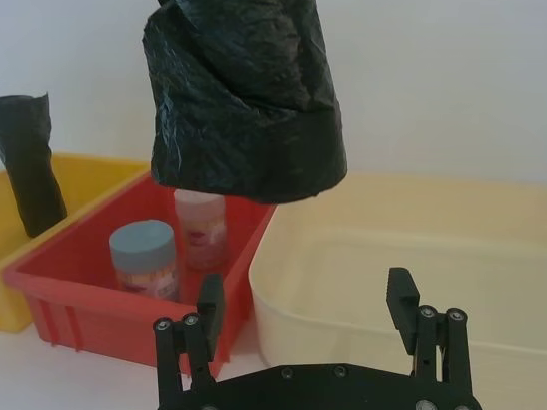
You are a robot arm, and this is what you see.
Query: When you look at this picture and think about how far things are from the camera, which would you say is nearer, the cream tub at (448, 285) or the surface at (260, 311)? Answer 'not visible' if you can't see it.
Result: the surface at (260, 311)
Query: Estimate the distance between the camera and the surface at (54, 207).
Result: approx. 467 mm
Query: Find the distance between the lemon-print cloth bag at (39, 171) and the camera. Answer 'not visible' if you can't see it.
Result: not visible
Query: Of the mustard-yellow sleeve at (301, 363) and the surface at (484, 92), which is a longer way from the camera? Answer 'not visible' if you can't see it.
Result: not visible
Query: Please estimate how far the surface at (544, 77) lies from the garbage bag at (248, 84). Answer 'not visible' if you can't see it.
Result: approx. 453 mm
Query: how far is it the surface at (306, 398) to the surface at (234, 373)
Result: approx. 220 mm
